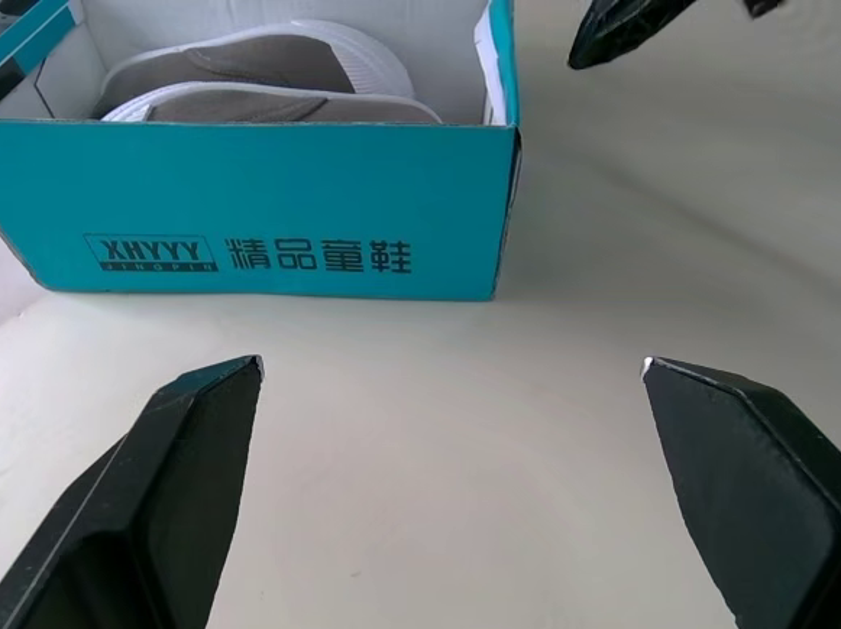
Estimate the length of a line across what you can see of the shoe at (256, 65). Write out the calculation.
True size ~ 15.4 cm
Edges: (108, 75), (395, 56)
Size in the image = sqrt((395 - 108)**2 + (75 - 56)**2) = 288 px
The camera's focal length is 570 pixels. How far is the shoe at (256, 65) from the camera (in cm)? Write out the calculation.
Distance from the camera = focal length * true size / size in the image = 570 * 15.4 / 288 = 30.5 cm
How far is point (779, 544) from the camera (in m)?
0.07
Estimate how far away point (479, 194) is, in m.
0.21
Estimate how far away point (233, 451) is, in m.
0.09
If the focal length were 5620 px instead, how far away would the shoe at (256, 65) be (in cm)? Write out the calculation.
Distance from the camera = focal length * true size / size in the image = 5620 * 15.4 / 288 = 300.5 cm
